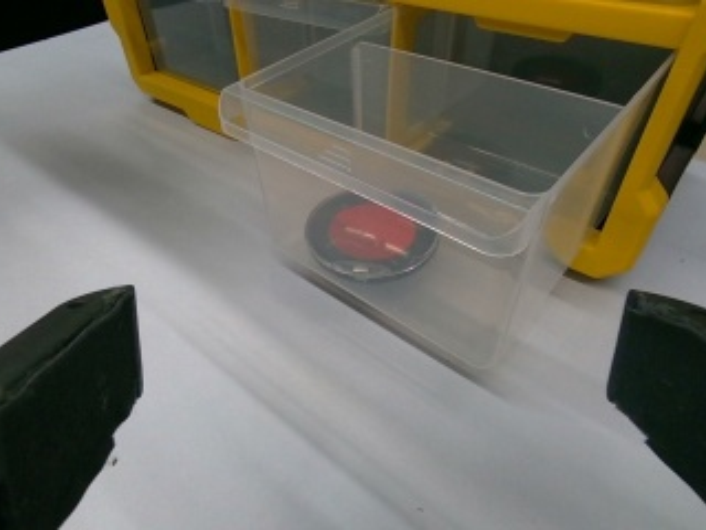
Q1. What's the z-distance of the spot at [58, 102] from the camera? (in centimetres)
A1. 41.4cm

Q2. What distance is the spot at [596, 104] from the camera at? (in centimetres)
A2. 17.7cm

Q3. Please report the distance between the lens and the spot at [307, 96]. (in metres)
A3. 0.210m

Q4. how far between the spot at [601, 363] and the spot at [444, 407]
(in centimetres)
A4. 6.9cm

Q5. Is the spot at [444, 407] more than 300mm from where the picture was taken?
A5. no

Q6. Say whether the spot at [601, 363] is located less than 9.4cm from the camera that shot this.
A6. no

